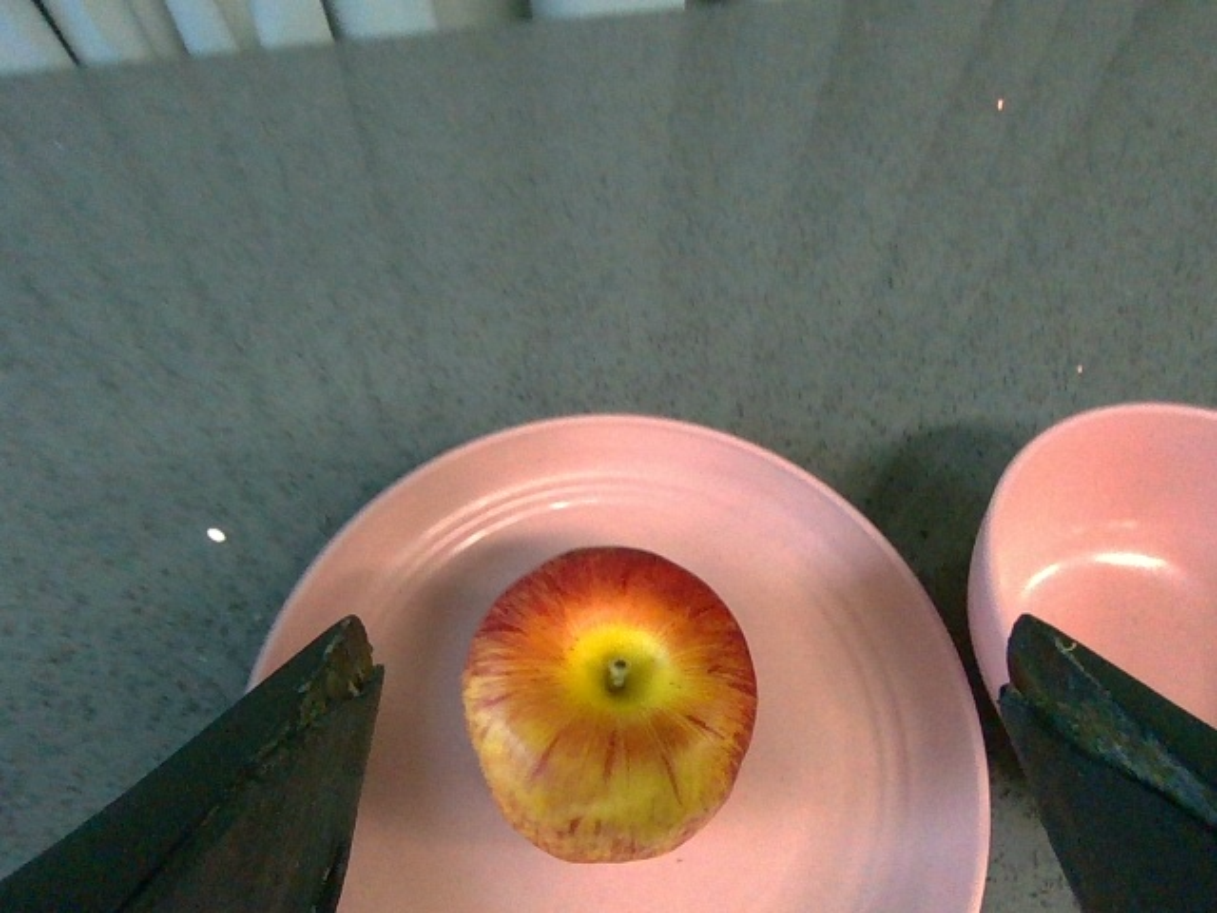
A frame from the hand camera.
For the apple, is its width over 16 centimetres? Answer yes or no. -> no
